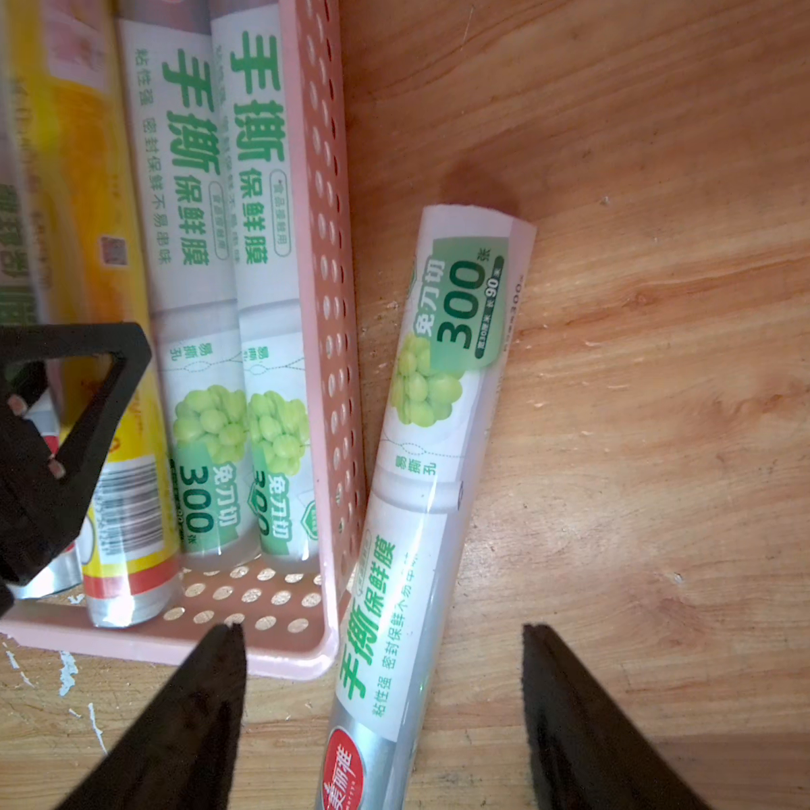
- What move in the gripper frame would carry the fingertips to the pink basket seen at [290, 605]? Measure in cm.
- 4.7 centimetres left, 8.1 centimetres down, 8.0 centimetres forward
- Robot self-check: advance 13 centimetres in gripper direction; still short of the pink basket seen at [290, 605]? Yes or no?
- no
